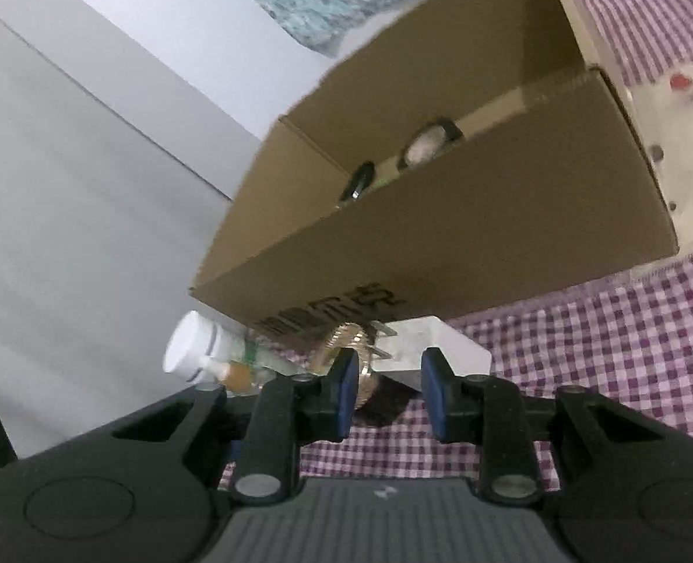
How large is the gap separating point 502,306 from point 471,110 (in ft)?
0.766

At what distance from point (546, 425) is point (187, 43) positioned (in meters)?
1.330

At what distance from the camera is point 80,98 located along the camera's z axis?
110.1 cm

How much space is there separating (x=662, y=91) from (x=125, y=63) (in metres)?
1.270

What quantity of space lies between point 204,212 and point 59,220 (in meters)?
0.491

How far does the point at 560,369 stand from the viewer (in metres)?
0.221

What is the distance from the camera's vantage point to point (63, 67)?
103.9 cm

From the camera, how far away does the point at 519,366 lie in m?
0.244

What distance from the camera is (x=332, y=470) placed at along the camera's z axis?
30.7 centimetres

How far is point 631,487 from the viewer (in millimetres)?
48

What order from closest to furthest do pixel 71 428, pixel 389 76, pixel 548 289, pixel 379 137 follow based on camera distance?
pixel 548 289 < pixel 389 76 < pixel 379 137 < pixel 71 428

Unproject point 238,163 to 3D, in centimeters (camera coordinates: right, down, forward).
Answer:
(-33.4, -35.6, 126.4)

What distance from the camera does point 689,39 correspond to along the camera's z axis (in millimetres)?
226

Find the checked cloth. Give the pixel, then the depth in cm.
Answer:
[672,365], 16.9 cm

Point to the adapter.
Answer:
(415, 345)

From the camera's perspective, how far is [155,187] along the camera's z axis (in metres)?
1.262

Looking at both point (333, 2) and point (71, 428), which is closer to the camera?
point (71, 428)

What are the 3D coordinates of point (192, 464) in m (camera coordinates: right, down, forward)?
(-0.028, 0.032, 0.068)

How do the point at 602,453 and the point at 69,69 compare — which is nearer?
the point at 602,453
